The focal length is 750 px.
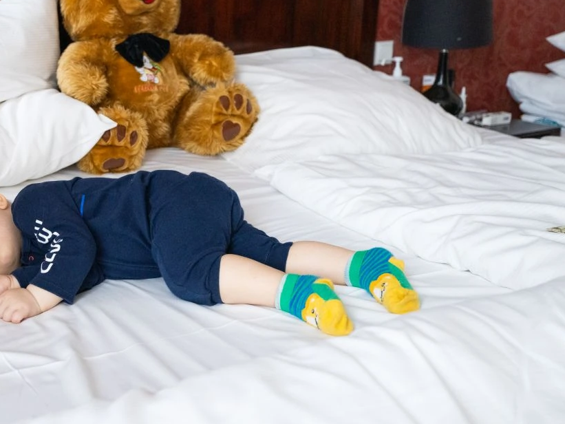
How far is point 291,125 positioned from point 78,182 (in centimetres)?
74

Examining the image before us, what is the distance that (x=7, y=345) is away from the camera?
43.3 inches

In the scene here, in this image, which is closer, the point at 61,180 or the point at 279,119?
the point at 61,180

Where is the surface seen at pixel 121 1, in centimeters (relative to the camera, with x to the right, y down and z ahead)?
(-43, -56, 197)

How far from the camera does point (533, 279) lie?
1.33 metres

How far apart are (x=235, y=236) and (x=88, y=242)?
27 centimetres

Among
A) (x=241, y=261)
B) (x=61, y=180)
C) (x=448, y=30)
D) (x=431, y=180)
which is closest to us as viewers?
(x=241, y=261)

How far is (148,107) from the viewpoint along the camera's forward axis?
2.00 meters

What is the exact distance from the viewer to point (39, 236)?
1327mm

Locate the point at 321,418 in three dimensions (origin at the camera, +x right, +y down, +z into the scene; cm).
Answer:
(4, 22, 82)

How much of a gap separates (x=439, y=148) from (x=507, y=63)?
138 centimetres

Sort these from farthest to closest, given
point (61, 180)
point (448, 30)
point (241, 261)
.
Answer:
point (448, 30), point (61, 180), point (241, 261)

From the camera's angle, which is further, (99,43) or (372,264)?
(99,43)

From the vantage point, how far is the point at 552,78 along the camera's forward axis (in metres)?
3.13

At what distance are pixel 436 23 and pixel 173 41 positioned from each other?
1012 mm

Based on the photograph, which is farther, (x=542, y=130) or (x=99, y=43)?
(x=542, y=130)

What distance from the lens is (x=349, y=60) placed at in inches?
95.4

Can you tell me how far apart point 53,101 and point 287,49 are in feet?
3.13

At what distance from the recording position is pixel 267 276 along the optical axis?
1242mm

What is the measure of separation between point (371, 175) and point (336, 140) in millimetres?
197

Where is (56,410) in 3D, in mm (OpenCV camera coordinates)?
(-273, 240, 899)

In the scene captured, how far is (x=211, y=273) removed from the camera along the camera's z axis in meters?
1.25

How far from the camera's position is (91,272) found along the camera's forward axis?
1.34m
